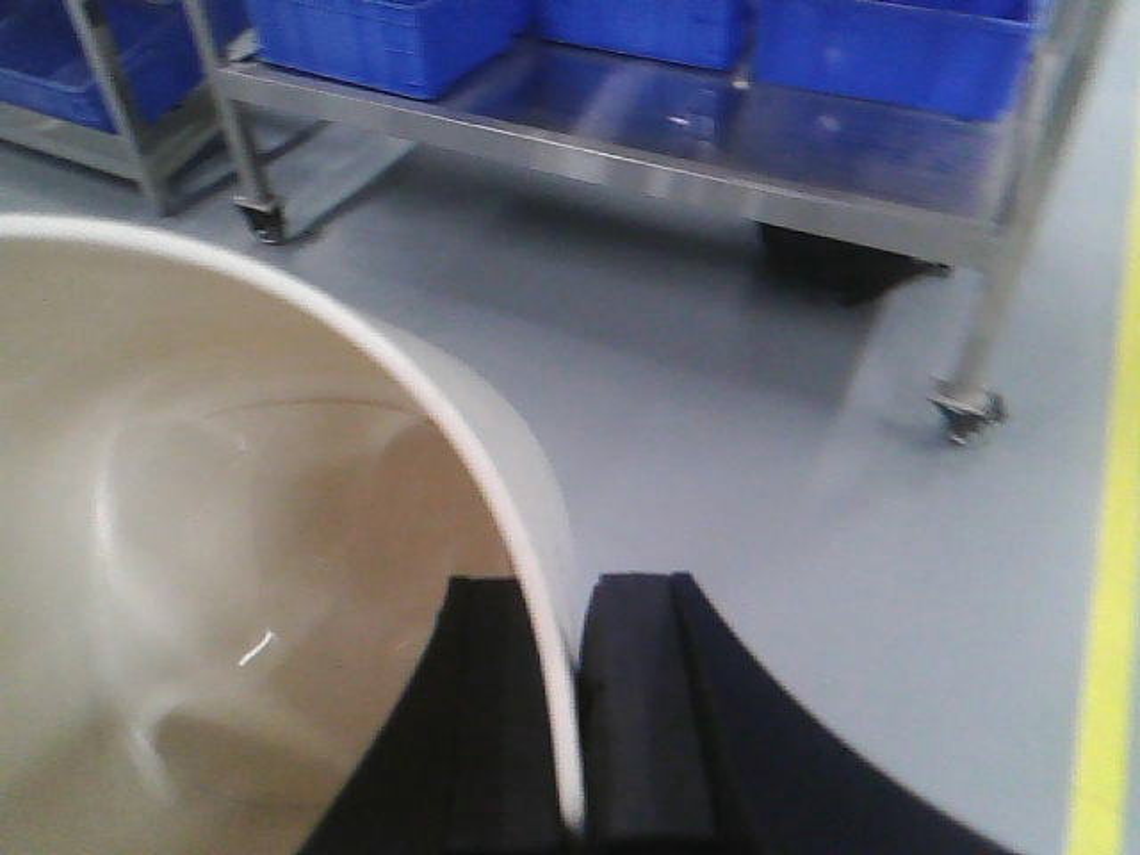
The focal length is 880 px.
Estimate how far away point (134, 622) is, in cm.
19.5
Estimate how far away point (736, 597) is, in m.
1.214
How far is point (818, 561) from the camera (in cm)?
125.0
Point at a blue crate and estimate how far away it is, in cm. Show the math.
Position in the image: (952, 57)
Edges: (756, 60), (1026, 60)
Apparent size = 1026 − 756 = 270 px
Actual size ≈ 41.4 cm
Depth = focal length × actual size / apparent size = 880 × 41.4 / 270 = 134.9 cm
